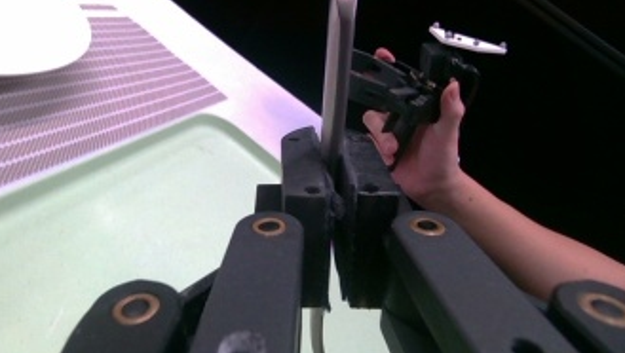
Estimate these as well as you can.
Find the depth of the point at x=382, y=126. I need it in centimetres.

Around 45.5 centimetres.

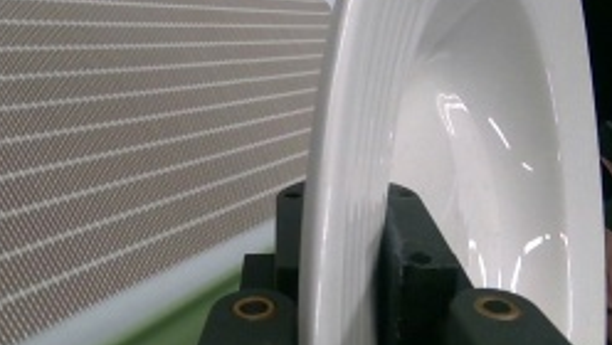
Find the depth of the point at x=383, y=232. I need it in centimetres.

Around 8.9 centimetres.

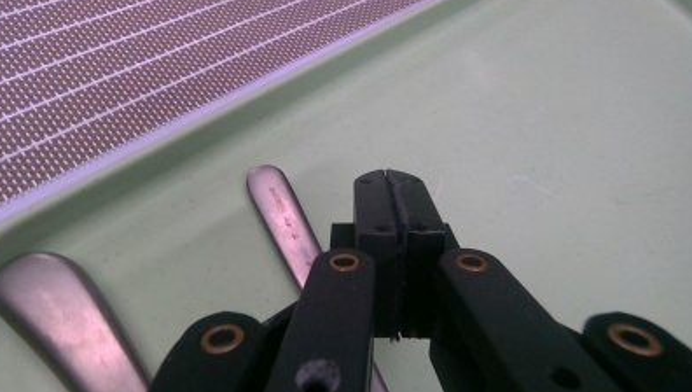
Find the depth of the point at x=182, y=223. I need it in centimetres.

Around 11.3 centimetres.

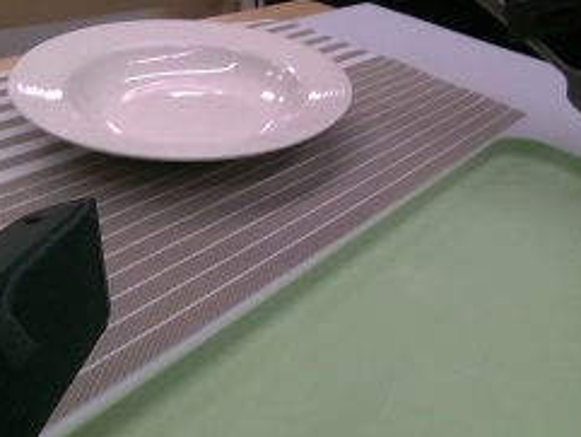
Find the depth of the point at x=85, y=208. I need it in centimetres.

Around 8.7 centimetres.

